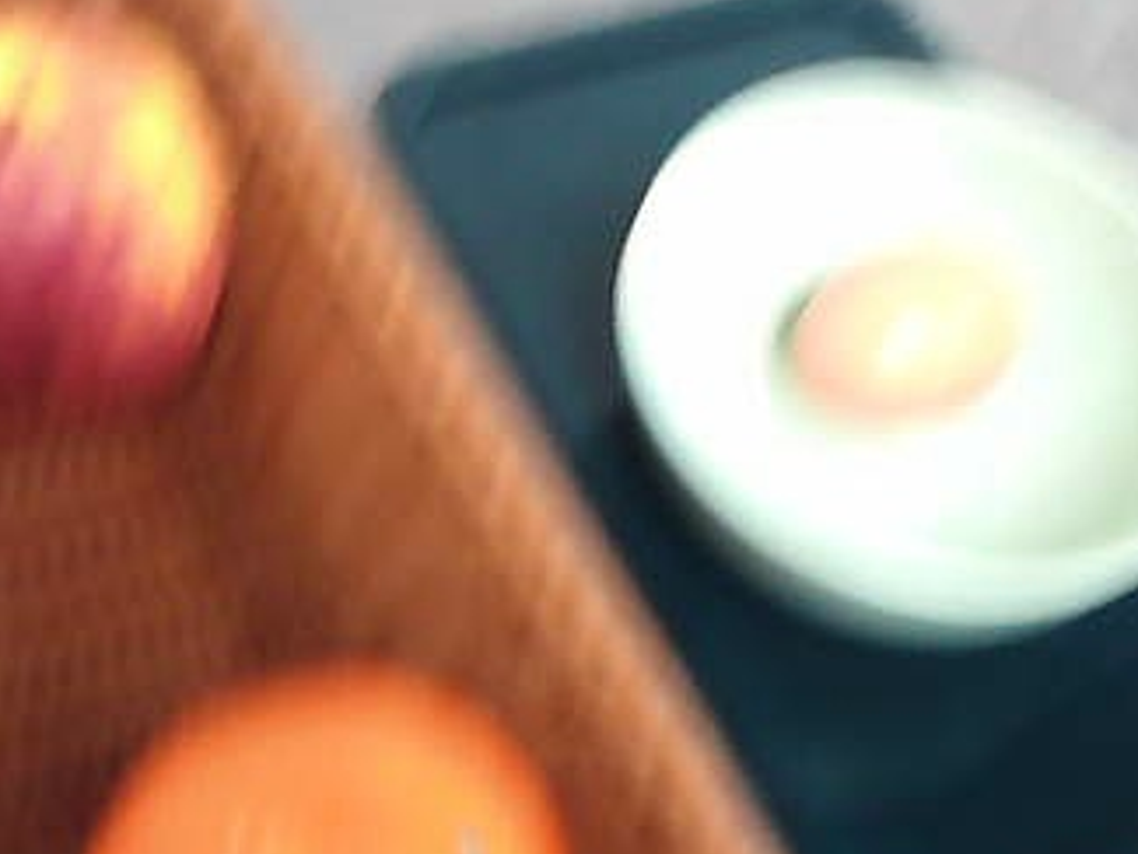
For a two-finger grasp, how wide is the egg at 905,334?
About 5.7cm across.
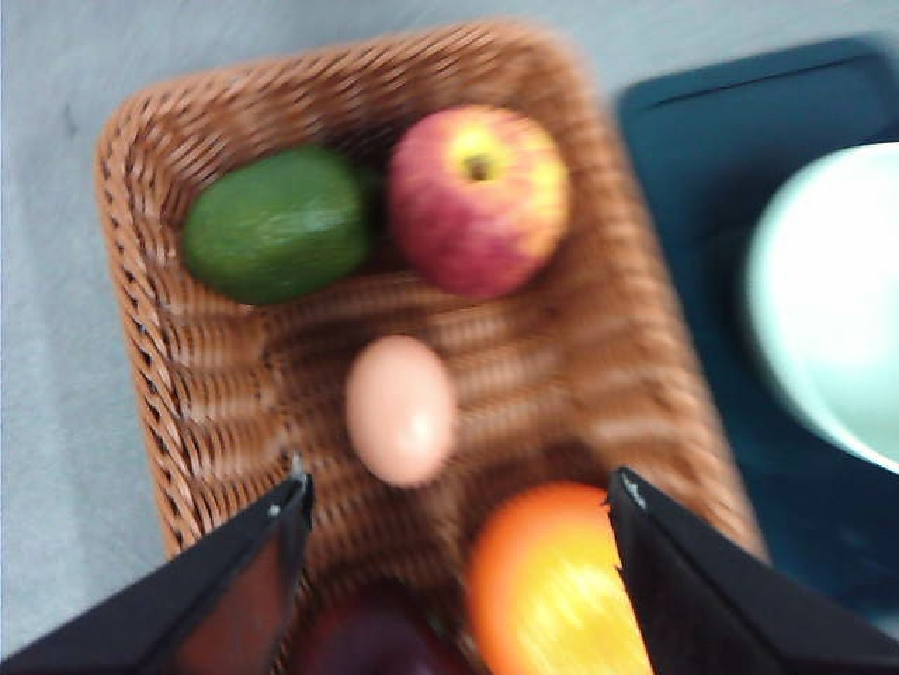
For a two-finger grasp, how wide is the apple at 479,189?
About 7.0cm across.
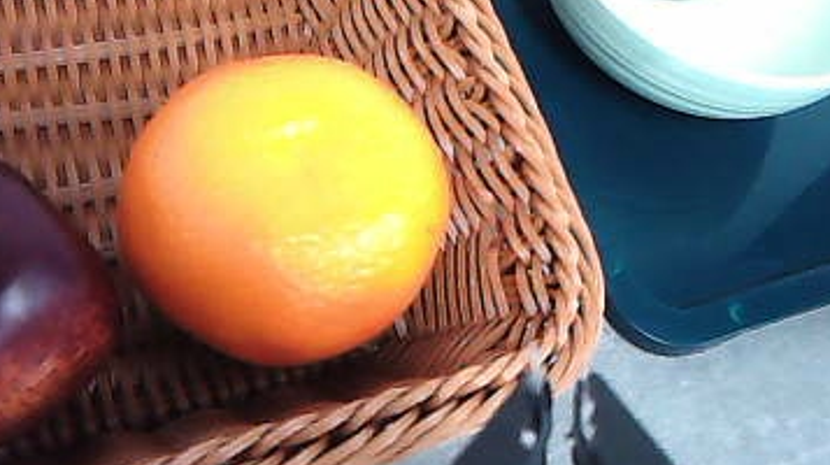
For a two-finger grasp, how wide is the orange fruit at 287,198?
About 7.3cm across.
